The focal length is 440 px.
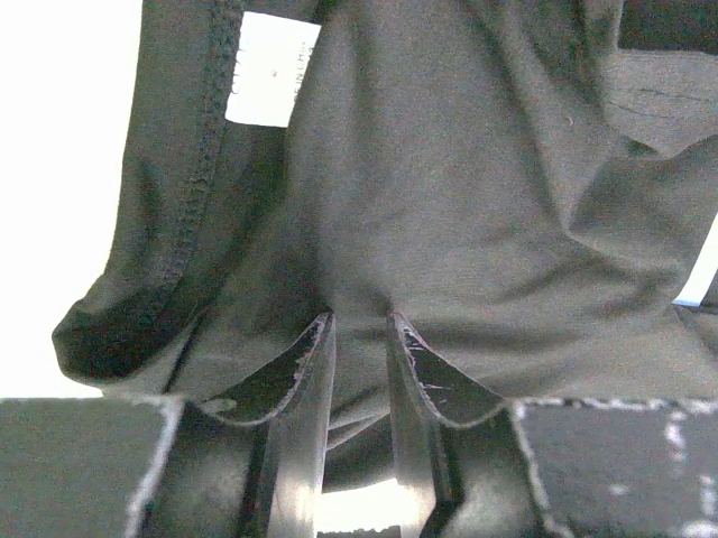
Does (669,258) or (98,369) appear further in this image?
(669,258)

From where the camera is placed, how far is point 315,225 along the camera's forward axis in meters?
0.129

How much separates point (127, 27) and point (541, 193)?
0.129 metres

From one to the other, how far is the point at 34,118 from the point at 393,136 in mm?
89

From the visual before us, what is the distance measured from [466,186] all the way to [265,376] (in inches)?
3.48

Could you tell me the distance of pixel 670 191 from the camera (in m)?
0.162

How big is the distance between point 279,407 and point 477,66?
110 mm

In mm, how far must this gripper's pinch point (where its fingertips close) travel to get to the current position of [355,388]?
26

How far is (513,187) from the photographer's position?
145 mm

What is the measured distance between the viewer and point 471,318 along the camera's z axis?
0.511 feet

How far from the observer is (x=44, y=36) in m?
0.090

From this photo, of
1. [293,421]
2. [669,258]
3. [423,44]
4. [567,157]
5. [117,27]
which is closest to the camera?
[293,421]

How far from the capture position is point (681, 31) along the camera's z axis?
128 millimetres

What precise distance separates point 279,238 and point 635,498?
4.43 inches

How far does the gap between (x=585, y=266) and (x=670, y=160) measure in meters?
0.048

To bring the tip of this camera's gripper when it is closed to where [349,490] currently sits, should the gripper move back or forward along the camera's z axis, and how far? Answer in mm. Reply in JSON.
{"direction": "forward", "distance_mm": 40}

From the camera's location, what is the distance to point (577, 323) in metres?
0.175

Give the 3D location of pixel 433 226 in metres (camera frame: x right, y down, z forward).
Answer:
(0.022, -0.013, 0.136)

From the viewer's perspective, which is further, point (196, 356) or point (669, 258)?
point (669, 258)

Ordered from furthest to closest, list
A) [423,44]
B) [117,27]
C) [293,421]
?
[423,44] → [117,27] → [293,421]

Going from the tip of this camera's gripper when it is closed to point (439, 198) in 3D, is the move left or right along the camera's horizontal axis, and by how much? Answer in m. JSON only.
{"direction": "right", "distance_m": 0.026}

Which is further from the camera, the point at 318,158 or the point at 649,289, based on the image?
the point at 649,289

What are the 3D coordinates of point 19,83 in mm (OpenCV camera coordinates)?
(-75, -40, 92)

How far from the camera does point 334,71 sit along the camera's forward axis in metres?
0.116

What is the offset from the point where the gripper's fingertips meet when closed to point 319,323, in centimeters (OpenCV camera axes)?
(-1.2, -0.1, -2.1)

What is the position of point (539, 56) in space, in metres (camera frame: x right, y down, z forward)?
(0.052, -0.063, 0.128)

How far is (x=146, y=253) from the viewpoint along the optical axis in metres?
0.118
